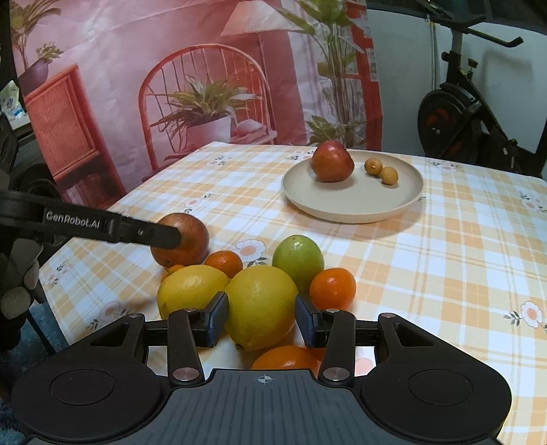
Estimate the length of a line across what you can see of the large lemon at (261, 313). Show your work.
Real size ≈ 4.9 cm
Opposite edges: (260, 265), (263, 347)
Apparent size = √((263 - 260)² + (347 - 265)²) = 82 px
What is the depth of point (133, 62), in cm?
52.8
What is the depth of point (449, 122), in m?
0.916
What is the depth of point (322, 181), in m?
0.361
